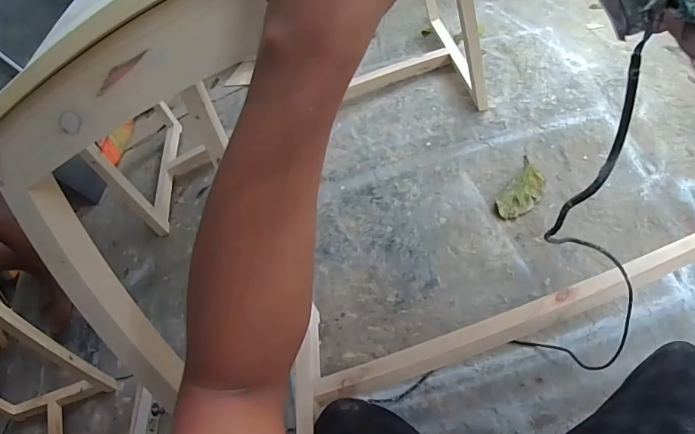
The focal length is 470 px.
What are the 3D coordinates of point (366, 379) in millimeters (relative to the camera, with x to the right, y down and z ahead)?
(27, 293, 814)

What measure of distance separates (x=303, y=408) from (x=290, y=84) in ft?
2.295

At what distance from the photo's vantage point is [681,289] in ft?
2.723

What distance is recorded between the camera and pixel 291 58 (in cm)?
24.0

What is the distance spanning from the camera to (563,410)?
0.796 m

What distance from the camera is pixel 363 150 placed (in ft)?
4.542

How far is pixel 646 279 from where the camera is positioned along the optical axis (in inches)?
31.03

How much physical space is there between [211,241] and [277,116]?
0.092 metres

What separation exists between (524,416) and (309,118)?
2.659 feet

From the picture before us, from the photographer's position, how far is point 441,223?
1.144 meters

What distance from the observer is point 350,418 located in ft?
2.302

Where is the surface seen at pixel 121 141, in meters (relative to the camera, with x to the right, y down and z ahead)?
(-1.022, -0.333, 1.880)

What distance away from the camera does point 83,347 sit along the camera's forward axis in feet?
4.370

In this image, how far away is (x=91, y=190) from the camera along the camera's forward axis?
1.741m

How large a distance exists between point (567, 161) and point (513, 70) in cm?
41.0

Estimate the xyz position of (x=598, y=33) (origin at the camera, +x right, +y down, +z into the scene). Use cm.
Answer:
(85.7, -68.3, 140.1)

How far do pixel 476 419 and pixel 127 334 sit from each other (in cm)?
71.3
